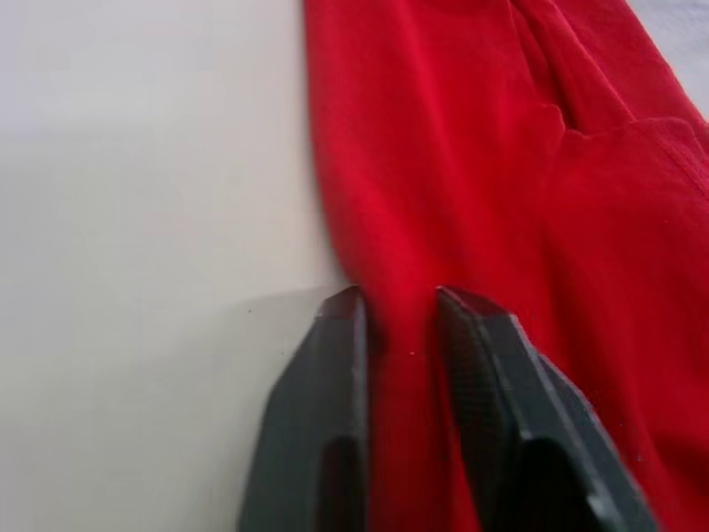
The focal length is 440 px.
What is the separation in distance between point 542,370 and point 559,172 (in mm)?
84

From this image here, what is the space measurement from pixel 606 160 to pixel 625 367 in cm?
6.6

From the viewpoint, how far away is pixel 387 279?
0.092m

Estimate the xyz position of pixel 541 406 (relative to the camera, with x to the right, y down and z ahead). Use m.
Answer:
(0.026, 0.020, 0.060)

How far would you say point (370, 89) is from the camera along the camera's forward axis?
122 millimetres

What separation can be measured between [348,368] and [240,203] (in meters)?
0.058

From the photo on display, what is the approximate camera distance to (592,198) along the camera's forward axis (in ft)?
0.401

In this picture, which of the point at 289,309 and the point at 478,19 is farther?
the point at 478,19

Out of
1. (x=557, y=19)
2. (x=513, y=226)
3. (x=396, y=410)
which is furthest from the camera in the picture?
(x=557, y=19)

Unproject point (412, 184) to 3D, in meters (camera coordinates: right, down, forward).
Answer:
(0.015, -0.021, 0.111)

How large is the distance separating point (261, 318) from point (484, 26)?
13.3cm

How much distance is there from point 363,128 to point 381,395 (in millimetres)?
68

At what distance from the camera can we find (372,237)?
0.318 ft

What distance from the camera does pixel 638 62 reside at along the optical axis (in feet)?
0.532

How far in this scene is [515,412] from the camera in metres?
0.060

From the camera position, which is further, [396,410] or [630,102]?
[630,102]

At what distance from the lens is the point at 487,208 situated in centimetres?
11.8

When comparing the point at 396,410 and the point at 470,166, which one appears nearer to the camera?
the point at 396,410

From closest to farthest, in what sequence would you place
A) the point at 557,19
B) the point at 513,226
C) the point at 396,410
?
the point at 396,410 < the point at 513,226 < the point at 557,19

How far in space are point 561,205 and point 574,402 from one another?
7.4 centimetres

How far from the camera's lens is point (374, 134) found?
11.5 cm

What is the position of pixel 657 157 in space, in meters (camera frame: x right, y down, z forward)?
(0.092, -0.032, 0.130)

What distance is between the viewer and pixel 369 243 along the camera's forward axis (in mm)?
96
